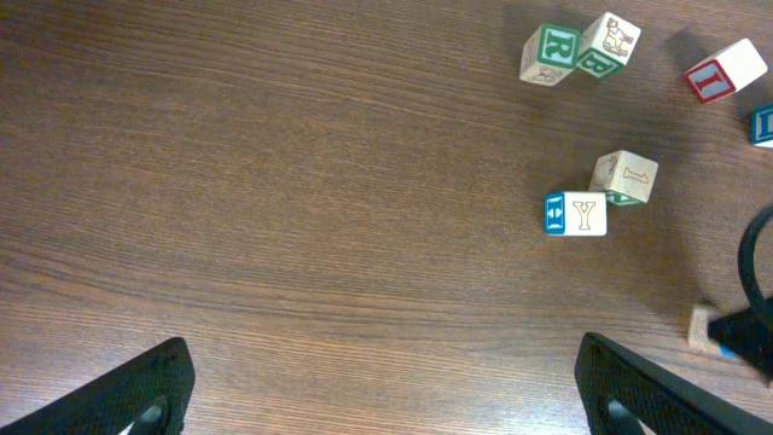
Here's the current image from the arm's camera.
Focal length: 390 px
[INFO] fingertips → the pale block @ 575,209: 0.225 metres.
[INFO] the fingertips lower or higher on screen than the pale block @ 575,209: Lower.
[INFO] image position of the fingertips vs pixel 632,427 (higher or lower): Higher.
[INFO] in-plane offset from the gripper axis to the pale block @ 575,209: 0.132 metres to the right, 0.042 metres down.
